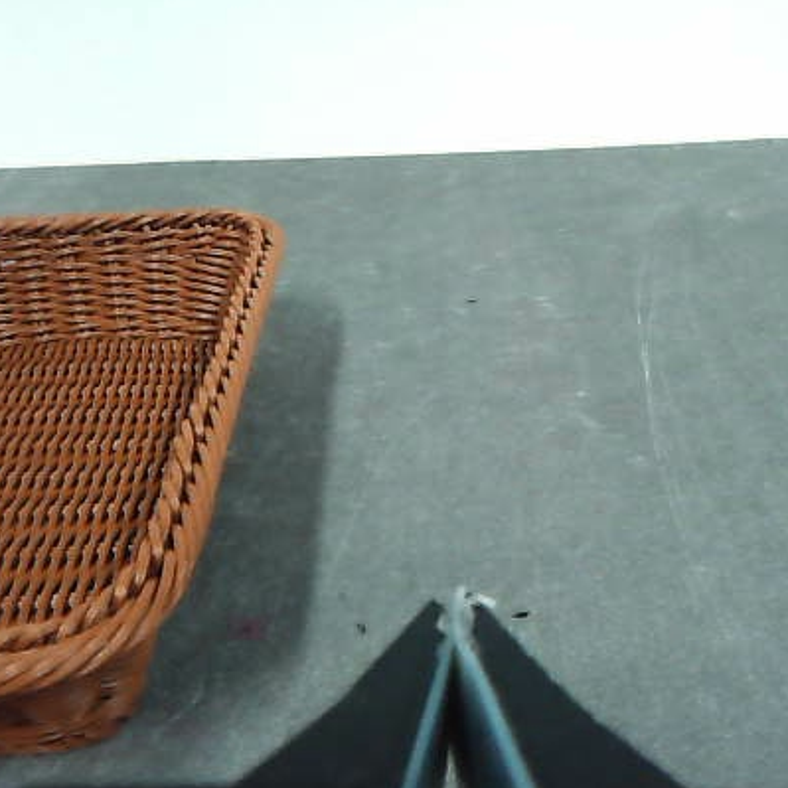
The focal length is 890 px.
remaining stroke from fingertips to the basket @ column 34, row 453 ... 22 cm
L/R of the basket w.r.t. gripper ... left
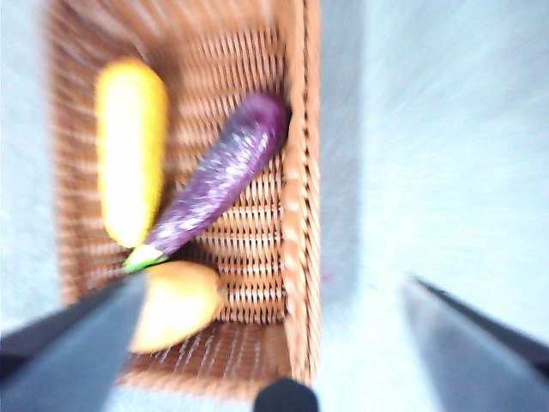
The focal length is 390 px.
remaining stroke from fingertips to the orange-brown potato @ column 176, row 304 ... 11 cm
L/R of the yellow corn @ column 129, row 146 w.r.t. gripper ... left
